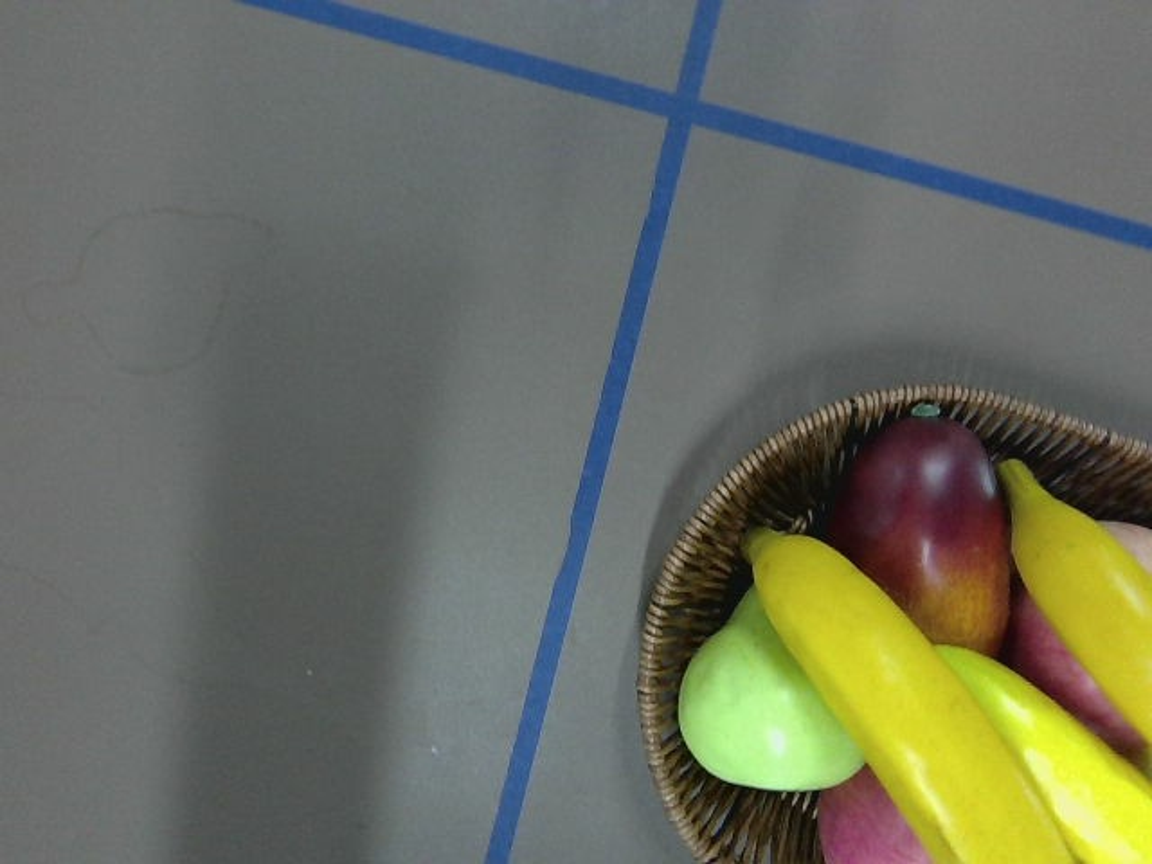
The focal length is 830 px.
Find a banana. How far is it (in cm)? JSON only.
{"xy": [949, 773], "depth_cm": 24.4}
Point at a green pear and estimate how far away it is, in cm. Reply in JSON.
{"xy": [758, 724], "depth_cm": 29.5}
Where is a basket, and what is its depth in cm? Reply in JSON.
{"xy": [1098, 468], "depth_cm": 34.3}
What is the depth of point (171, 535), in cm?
35.4
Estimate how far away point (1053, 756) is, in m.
0.260
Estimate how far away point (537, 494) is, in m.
0.360
